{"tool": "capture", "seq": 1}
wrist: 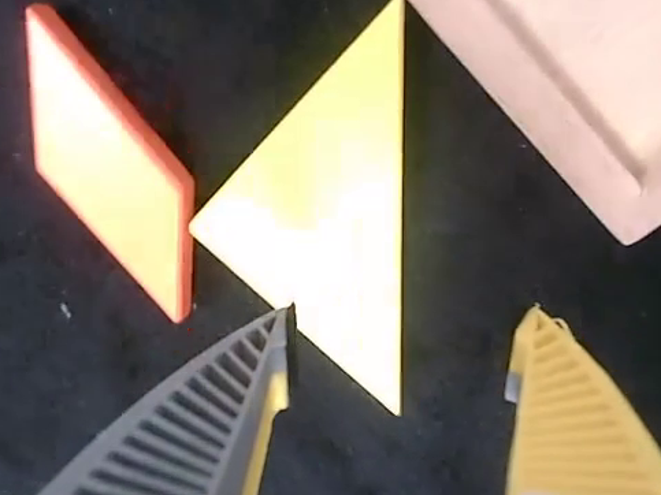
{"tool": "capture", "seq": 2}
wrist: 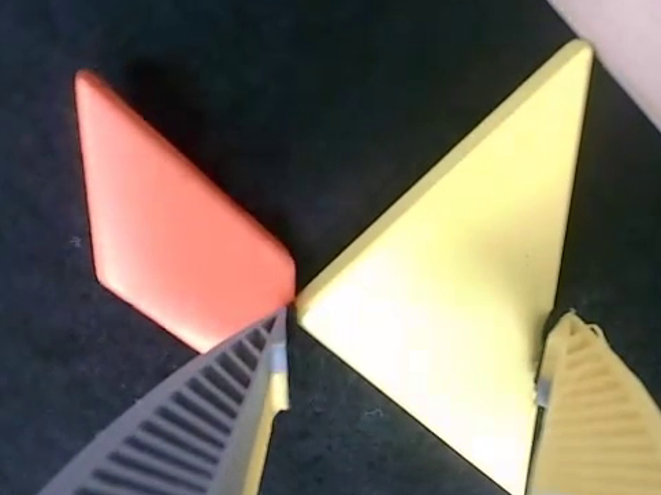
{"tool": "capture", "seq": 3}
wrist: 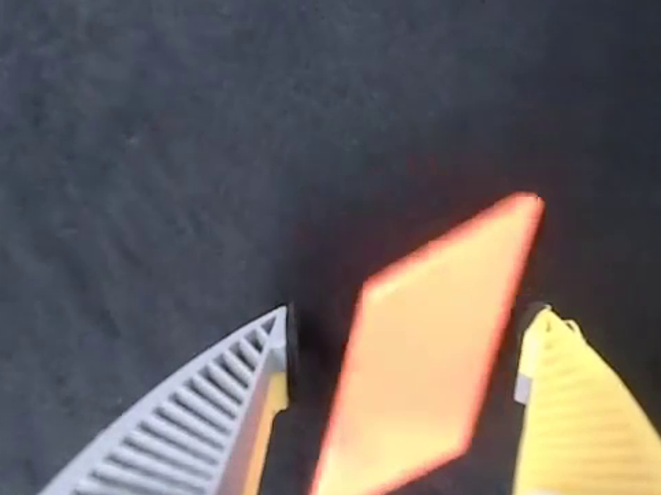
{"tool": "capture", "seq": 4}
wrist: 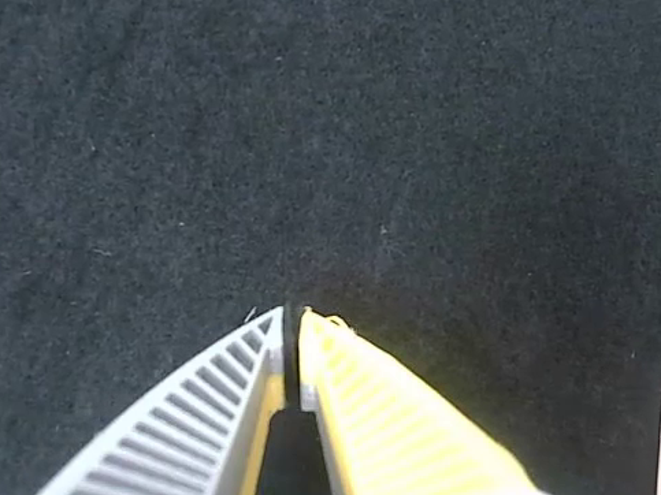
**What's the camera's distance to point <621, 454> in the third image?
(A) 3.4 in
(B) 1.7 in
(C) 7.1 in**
A

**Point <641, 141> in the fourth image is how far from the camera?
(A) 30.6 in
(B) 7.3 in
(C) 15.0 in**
B

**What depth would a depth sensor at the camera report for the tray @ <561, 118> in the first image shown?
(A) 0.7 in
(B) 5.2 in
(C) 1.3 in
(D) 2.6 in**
B

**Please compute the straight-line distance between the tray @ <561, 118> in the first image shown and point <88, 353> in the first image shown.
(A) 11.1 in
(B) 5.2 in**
B

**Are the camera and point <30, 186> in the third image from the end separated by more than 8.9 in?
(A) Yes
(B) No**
B

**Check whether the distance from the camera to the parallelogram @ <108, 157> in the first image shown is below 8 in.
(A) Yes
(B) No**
A

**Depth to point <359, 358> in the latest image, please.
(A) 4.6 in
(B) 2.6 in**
A

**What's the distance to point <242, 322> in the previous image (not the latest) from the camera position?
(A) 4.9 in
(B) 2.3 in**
A

